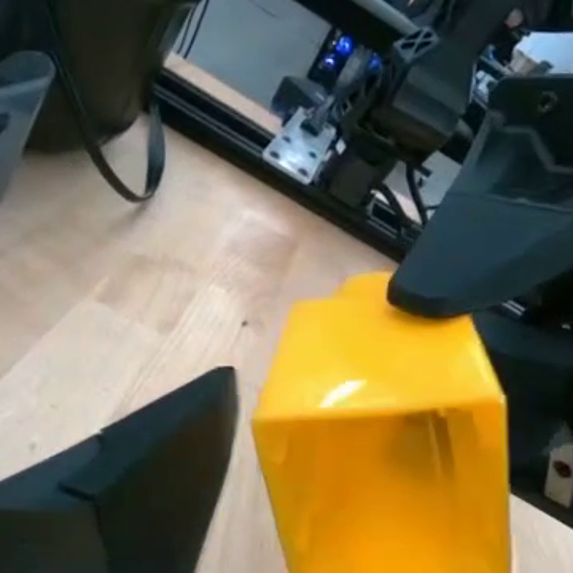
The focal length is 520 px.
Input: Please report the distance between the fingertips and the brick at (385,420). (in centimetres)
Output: Around 4.3 centimetres
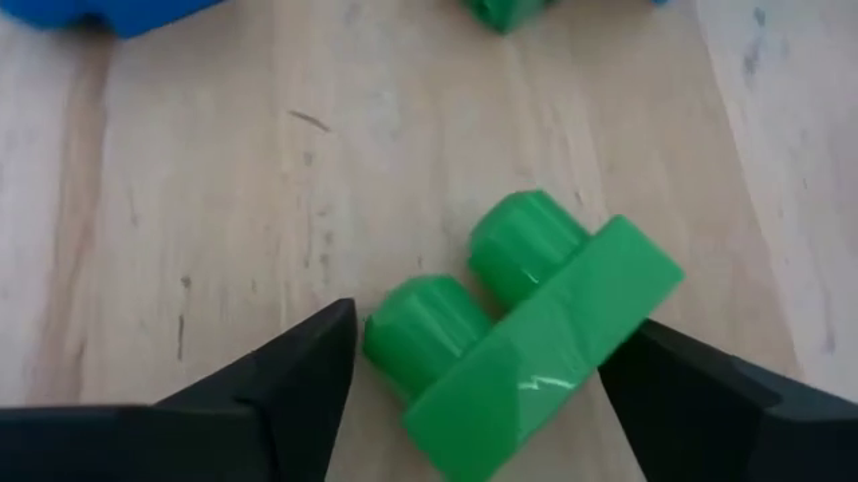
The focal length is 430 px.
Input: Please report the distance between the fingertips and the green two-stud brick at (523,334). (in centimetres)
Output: Around 2.9 centimetres
